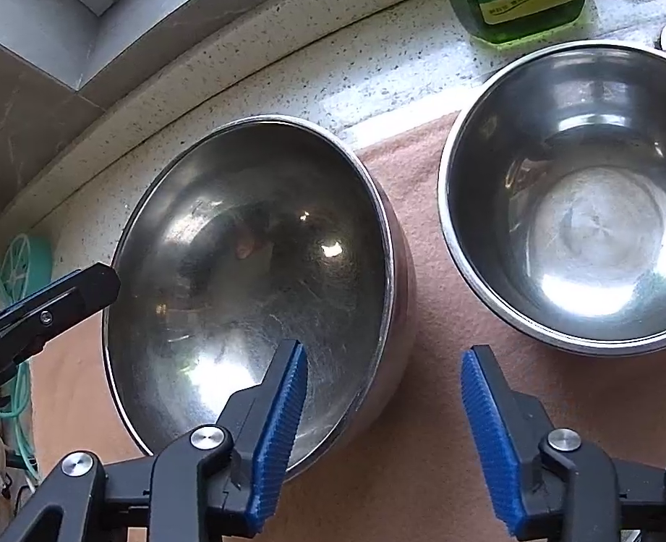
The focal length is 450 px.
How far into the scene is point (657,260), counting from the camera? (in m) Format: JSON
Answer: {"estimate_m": 0.133}
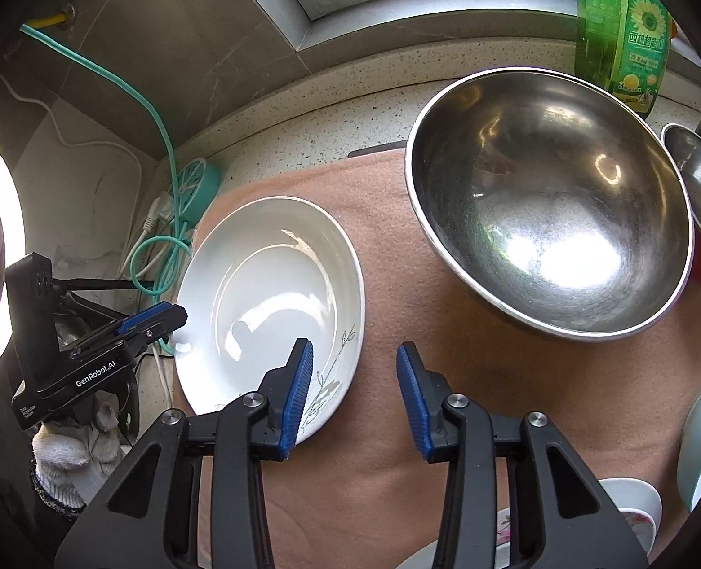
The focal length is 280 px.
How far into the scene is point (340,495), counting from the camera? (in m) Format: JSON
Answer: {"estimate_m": 0.146}
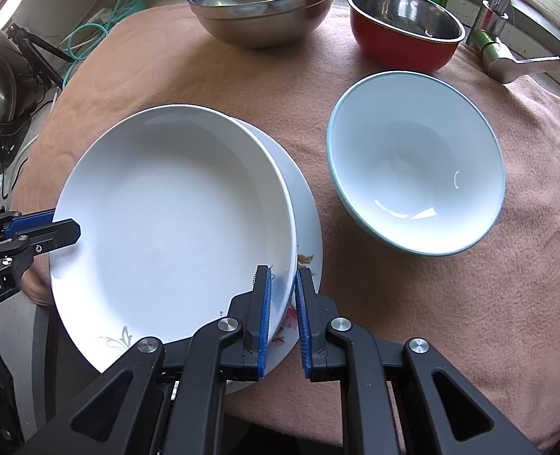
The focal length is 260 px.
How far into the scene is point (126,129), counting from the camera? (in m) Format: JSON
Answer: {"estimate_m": 0.148}
